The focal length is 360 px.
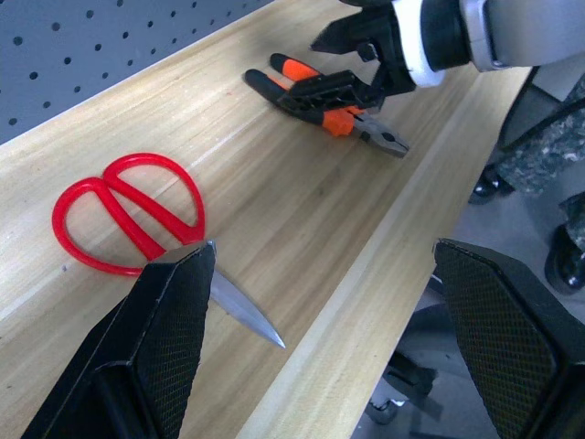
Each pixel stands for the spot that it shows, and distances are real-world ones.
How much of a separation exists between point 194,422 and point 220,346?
4.4cm

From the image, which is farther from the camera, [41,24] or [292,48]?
[292,48]

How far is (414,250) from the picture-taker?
11.54 inches

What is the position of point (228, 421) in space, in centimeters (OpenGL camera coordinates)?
(-3.6, -11.7, -20.7)

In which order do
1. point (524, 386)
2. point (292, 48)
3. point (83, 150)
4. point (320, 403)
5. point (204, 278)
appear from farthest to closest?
point (292, 48)
point (83, 150)
point (320, 403)
point (204, 278)
point (524, 386)

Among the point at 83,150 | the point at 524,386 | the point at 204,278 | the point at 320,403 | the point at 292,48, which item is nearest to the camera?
the point at 524,386

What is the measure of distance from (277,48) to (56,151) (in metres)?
0.234

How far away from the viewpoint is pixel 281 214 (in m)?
0.281

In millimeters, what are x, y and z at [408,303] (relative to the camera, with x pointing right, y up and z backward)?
(87, -63, -268)

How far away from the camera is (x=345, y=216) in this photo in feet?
0.963

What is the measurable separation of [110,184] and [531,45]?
27.3cm

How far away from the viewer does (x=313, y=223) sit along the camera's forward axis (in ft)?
0.931

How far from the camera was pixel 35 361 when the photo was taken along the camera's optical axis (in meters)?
0.199

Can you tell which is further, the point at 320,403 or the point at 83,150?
the point at 83,150

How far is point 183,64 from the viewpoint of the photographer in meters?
0.337

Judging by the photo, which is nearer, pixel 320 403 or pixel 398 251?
pixel 320 403

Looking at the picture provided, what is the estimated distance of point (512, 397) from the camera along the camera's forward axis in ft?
0.225

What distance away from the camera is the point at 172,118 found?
0.303 metres

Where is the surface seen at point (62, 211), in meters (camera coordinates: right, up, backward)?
(-0.150, 0.005, -0.235)

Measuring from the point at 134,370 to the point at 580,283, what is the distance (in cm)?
133.5

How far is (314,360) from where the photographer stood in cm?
23.4

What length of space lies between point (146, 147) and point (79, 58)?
8.3 centimetres

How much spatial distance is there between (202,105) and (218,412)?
24.2 cm
